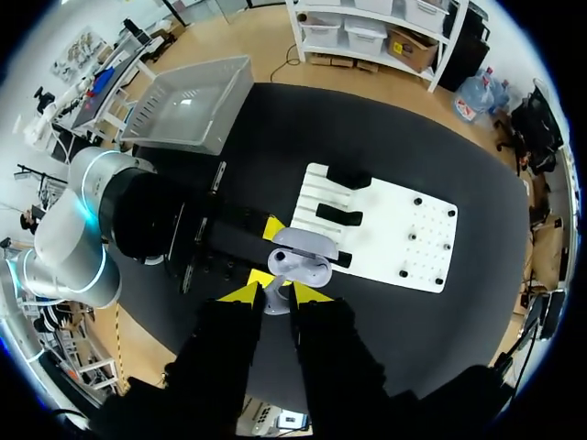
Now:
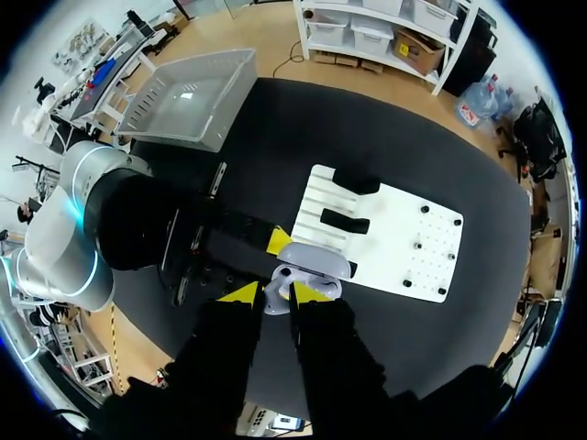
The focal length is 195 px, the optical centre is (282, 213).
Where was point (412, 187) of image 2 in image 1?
[405, 181]
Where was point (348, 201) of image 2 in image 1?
[342, 196]
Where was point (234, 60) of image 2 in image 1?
[230, 66]
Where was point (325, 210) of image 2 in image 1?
[320, 205]
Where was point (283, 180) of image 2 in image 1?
[281, 178]
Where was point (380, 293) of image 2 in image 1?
[376, 284]
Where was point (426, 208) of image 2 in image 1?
[419, 200]
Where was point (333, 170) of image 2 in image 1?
[326, 167]
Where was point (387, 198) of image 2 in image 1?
[380, 192]
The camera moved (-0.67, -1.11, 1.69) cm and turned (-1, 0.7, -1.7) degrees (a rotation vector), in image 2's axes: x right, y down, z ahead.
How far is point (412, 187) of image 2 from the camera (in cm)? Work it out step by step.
Same point in image 1: (405, 181)
Lens distortion: too large to triangulate
Depth by eye ~ 26.9 cm
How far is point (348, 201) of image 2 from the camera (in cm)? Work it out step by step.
Same point in image 1: (342, 196)
Lens distortion: small
Corrected for the turn = (342, 196) rotated by (1, -0.7, 1.7) degrees = (340, 194)
Disparity in x = 340 - 348 = -8 px, too small to triangulate
Depth by eye ~ 27.9 cm
